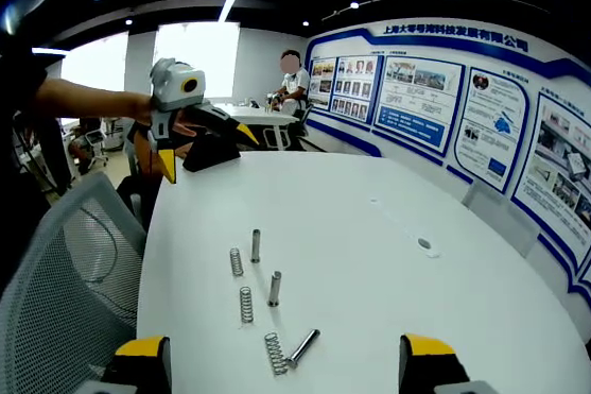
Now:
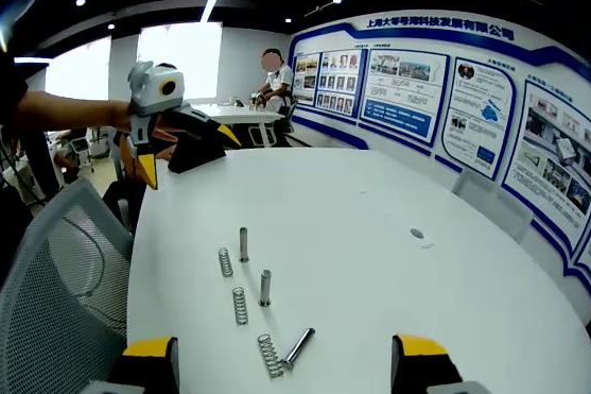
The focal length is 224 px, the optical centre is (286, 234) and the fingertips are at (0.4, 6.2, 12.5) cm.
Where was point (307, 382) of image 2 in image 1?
[310, 382]
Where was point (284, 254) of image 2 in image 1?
[294, 256]
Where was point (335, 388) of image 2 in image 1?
[337, 388]
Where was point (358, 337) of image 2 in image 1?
[362, 340]
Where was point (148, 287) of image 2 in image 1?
[159, 282]
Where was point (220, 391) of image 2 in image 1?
[224, 386]
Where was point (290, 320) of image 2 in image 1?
[296, 320]
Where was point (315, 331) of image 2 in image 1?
[320, 333]
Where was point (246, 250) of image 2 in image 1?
[258, 251]
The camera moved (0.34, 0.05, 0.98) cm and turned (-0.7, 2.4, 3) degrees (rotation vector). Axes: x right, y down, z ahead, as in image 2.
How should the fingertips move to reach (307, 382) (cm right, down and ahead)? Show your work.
Same point in image 1: (310, 382)
Lens distortion: too large to triangulate
Estimated depth ≈ 20.3 cm
Right of the camera ≈ 2.3 cm
Down from the camera ≈ 16.0 cm
Offset = (right, down, depth) - fingertips = (2.3, 16.0, 20.3) - (0.4, 6.2, 12.5) = (1.9, 9.8, 7.8) cm
Would closing now pinch that exact spot? no
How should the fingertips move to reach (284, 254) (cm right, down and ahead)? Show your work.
Same point in image 1: (294, 256)
Lens distortion: small
Corrected for the turn = (294, 256) rotated by (0.7, -2.4, -3) degrees = (286, 253)
Disparity in x = 286 - 284 = 2 px, too small to triangulate
Estimated depth ≈ 37.4 cm
Right of the camera = (x - centre x) × depth / focal length = (284 - 286) × 37.4 / 224 = -0.3 cm
Down from the camera = (y - centre y) × depth / focal length = (254 - 234) × 37.4 / 224 = 3.3 cm
Offset = (right, down, depth) - fingertips = (-0.3, 3.3, 37.4) - (0.4, 6.2, 12.5) = (-0.7, -2.9, 24.9) cm
Would closing now pinch that exact spot? no
